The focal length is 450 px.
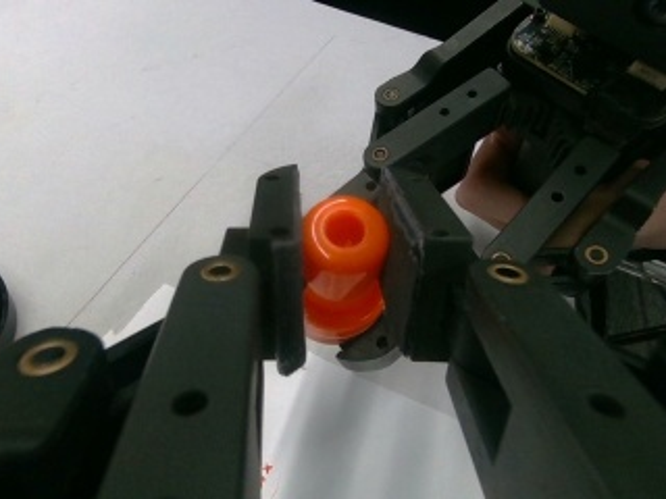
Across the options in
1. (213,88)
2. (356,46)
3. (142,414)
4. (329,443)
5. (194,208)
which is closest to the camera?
(142,414)

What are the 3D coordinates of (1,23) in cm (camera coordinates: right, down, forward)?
(-22.5, -15.3, 29.1)

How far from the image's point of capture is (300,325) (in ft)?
0.273

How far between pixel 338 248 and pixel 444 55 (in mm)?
84

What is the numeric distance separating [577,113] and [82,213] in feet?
0.657

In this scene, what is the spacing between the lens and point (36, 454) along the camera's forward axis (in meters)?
0.043

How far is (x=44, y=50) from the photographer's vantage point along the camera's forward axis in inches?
11.06

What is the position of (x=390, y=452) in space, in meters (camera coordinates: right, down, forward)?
(0.020, 0.073, 0.163)

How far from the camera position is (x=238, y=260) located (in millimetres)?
75

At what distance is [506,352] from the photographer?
0.062m

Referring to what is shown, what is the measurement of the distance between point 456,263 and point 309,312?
3.7 centimetres

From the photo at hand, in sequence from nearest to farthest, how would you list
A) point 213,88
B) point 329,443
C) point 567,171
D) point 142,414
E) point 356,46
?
point 142,414, point 567,171, point 329,443, point 213,88, point 356,46

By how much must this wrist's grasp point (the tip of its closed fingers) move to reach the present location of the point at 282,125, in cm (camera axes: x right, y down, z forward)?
(-3.1, -7.3, 17.3)

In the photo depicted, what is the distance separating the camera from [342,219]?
99mm

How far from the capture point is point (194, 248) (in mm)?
204

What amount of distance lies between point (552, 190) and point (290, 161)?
0.544 ft

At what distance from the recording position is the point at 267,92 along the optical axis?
30.2cm

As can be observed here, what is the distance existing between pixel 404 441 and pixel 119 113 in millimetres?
230

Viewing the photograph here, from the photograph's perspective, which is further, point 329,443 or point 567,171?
point 329,443

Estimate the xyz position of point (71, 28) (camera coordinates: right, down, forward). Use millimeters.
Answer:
(-184, -156, 306)

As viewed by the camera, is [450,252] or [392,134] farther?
[392,134]

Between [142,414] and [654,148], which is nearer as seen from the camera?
[142,414]

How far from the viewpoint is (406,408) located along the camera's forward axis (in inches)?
6.93

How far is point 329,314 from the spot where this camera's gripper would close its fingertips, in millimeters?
20

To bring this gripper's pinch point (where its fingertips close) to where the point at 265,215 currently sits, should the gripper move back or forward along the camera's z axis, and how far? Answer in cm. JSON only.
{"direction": "back", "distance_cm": 2.3}

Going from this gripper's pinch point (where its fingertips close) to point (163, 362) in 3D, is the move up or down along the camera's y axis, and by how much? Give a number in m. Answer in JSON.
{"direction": "down", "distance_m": 0.019}

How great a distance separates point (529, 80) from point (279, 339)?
0.109 meters
